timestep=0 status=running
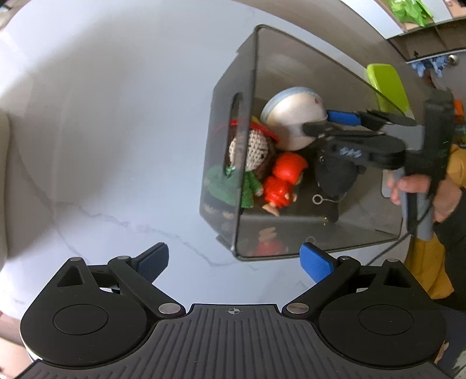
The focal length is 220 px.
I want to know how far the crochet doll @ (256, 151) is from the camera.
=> The distance from the camera to the crochet doll @ (256, 151) comes out to 26.1 centimeters.
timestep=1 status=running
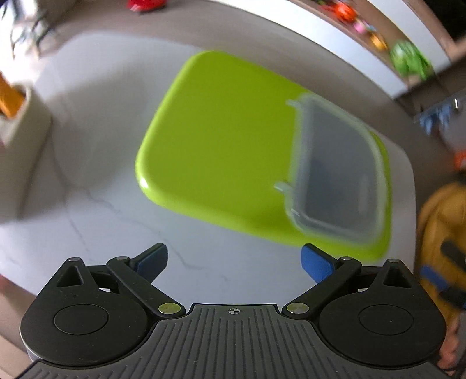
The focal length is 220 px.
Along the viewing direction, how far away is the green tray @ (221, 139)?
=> In this image, the depth of the green tray @ (221, 139) is roughly 24.3 centimeters.
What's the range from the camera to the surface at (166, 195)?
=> From the lens, the surface at (166, 195) is about 21.7 centimeters away.
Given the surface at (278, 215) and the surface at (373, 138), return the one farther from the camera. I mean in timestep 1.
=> Between the surface at (278, 215) and the surface at (373, 138), the one lying at greater depth is the surface at (373, 138).
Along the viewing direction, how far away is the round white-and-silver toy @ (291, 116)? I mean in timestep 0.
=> The round white-and-silver toy @ (291, 116) lies at roughly 24.5 centimeters from the camera.
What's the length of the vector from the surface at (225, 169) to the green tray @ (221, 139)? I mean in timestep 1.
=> The real-world distance between the surface at (225, 169) and the green tray @ (221, 139) is approximately 3.6 centimeters.
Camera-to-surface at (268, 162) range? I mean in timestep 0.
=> The camera sees the surface at (268, 162) at a depth of 28.2 centimeters.
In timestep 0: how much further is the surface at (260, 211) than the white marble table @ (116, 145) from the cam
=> Compared with the white marble table @ (116, 145), the surface at (260, 211) is farther from the lens by 8.4 centimeters.
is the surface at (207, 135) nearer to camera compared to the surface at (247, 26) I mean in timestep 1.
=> Yep.
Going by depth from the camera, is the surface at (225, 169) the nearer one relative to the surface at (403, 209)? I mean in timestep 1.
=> Yep.
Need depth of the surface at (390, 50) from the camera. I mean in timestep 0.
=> The depth at the surface at (390, 50) is 111.3 centimeters.
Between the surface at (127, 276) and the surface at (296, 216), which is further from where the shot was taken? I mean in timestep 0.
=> Of the surface at (296, 216) and the surface at (127, 276), the more remote from the camera is the surface at (296, 216).
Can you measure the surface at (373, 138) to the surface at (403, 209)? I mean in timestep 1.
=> Measured point to point, the surface at (373, 138) and the surface at (403, 209) are 40.5 centimeters apart.
